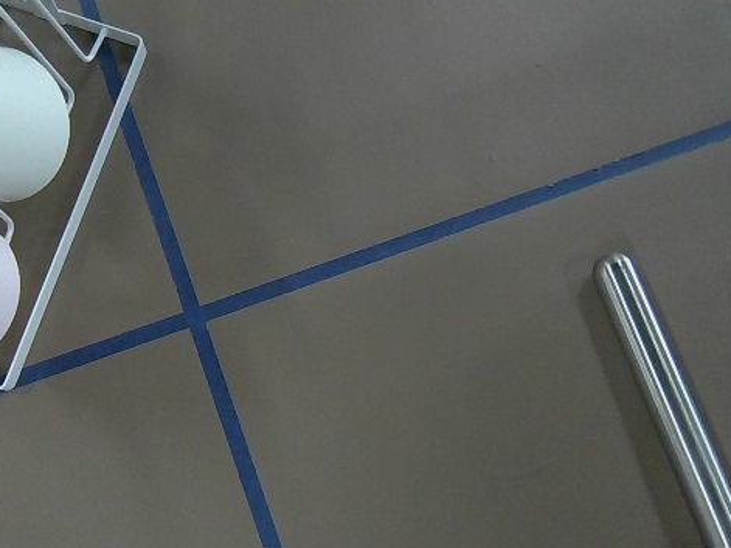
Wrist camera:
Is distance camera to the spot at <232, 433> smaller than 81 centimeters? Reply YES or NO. YES.
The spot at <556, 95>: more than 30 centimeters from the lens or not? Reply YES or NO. YES.
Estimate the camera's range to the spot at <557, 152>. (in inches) About 18.3 inches.
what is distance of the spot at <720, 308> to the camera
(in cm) About 45.4 centimeters.
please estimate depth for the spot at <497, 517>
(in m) About 0.414 meters.
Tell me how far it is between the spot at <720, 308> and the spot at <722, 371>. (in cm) About 3.9 centimeters.
